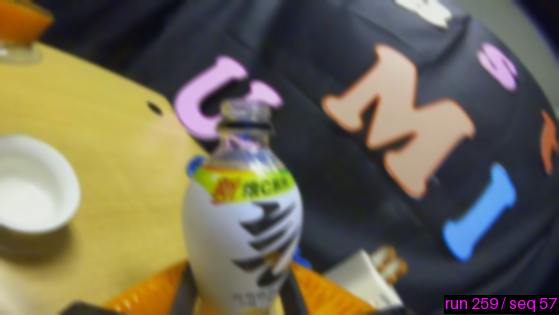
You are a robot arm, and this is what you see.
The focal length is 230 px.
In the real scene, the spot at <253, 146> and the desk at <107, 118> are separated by 46.4 centimeters, point to point.
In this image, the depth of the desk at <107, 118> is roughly 38.6 centimeters.
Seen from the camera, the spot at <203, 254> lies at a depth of 8.9 centimeters.
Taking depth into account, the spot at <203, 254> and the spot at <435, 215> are 60.6 centimeters apart.
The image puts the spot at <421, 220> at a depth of 48.9 centimeters.
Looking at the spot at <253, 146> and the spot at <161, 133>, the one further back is the spot at <161, 133>.
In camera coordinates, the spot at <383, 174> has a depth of 54.0 centimeters.
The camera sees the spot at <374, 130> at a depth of 56.0 centimeters.
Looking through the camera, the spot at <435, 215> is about 47.9 centimeters away.
